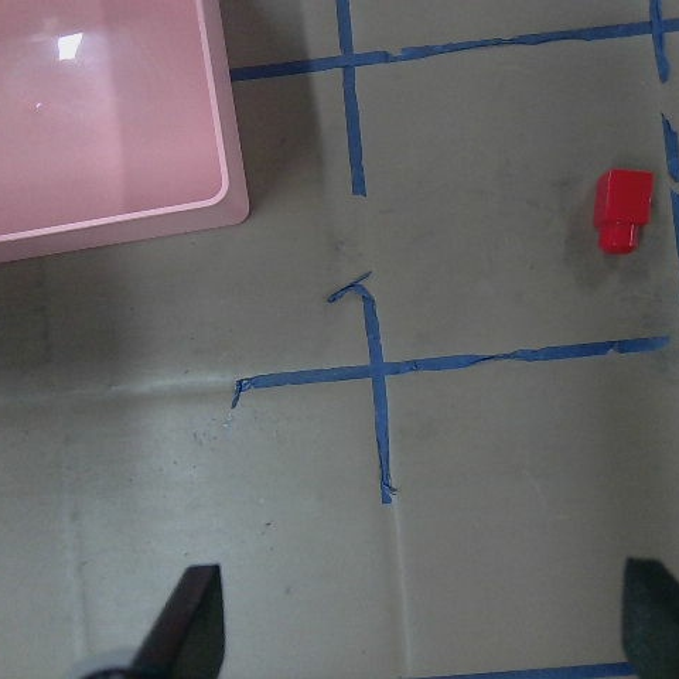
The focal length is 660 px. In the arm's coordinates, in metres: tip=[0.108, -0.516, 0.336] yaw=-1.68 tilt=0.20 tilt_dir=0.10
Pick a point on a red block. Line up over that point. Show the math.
Red block: pixel (621, 210)
Spot straight below the gripper: (407, 451)
Error right in the image ≈ 0.156 m
Error up in the image ≈ 0.169 m
Image right, in the arm's axes = (cos(yaw), sin(yaw)) = (cos(-1.68), sin(-1.68)) = (-0.109, -0.994)
Image up, in the arm's axes = (-sin(yaw), cos(yaw)) = (0.994, -0.109)
Move = error right × image right + error up × image up = 0.156 × (-0.109, -0.994) + 0.169 × (0.994, -0.109) = (0.151, -0.173) m
Target = tip + move = (0.108, -0.516) + (0.151, -0.173) = (0.259, -0.689) m
Distance to move = √(0.151² + (-0.173)²) = 0.230 m
Already lined up (within 0.02 m)? 0.230 ≥ 0.02, so no
